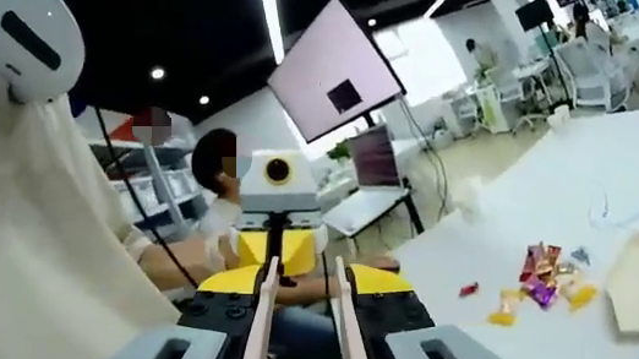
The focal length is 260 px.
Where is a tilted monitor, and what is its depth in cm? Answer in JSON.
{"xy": [331, 69], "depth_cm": 84.7}
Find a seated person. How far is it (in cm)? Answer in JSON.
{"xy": [222, 181], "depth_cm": 85.0}
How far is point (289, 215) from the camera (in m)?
0.243
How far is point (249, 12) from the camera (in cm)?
281.9
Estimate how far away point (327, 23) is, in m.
0.749
